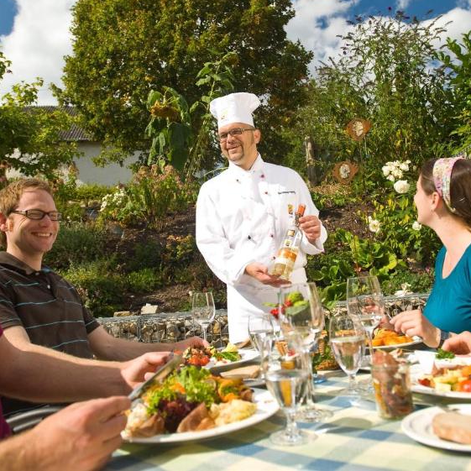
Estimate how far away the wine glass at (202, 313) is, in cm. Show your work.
Edges: (205, 291), (205, 342)
True size ≈ 23.4 cm
Apparent size = 342 - 291 = 51 px
Focal length ≈ 560 px
Depth = focal length * true size / apparent size = 560 * 23.4 / 51 = 256.9 cm
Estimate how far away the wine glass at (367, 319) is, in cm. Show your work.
Edges: (361, 275), (372, 354)
True size ≈ 29.4 cm
Apparent size = sqrt((372 - 361)^2 + (354 - 275)^2) = 80 px
Depth = focal length * true size / apparent size = 560 * 29.4 / 80 = 205.8 cm
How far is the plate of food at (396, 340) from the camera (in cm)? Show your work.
Edges: (372, 337), (421, 343)
True size ≈ 21.6 cm
Apparent size = sqrt((421 - 372)^2 + (343 - 337)^2) = 49 px
Depth = focal length * true size / apparent size = 560 * 21.6 / 49 = 246.9 cm
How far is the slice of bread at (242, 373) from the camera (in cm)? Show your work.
Edges: (221, 375), (260, 367)
True size ≈ 16.0 cm
Apparent size = sqrt((260 - 221)^2 + (375 - 367)^2) = 40 px
Depth = focal length * true size / apparent size = 560 * 16.0 / 40 = 224.0 cm
